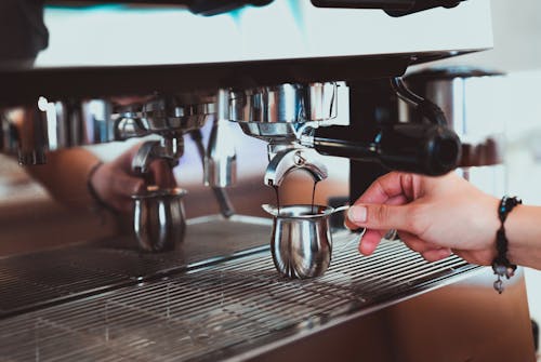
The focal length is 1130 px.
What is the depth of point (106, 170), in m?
1.123
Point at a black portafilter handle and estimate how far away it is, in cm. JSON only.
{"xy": [396, 147], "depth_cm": 81.8}
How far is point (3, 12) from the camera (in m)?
0.730
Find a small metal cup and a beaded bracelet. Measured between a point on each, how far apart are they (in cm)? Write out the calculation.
Small metal cup: pixel (301, 240), depth ≈ 95.0 cm
Beaded bracelet: pixel (502, 244), depth ≈ 94.5 cm
Gap across the image ≈ 16.9 cm
Depth gap = 95.0 - 94.5 = 0.5 cm
Total distance = √(gap across the image² + depth gap²) = √(16.9² + 0.5²) = 16.9 cm
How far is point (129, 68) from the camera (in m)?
0.774
